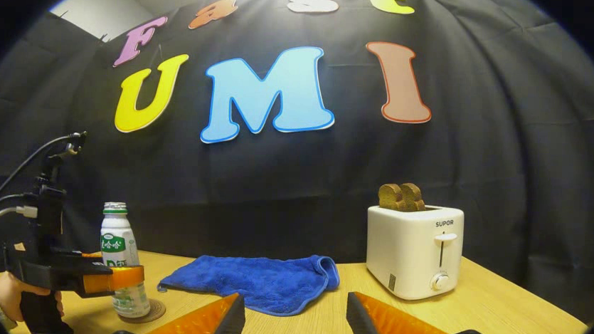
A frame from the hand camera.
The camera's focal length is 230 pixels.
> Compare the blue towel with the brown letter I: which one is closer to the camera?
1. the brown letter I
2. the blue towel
2.
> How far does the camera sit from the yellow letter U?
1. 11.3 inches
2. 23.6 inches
2.
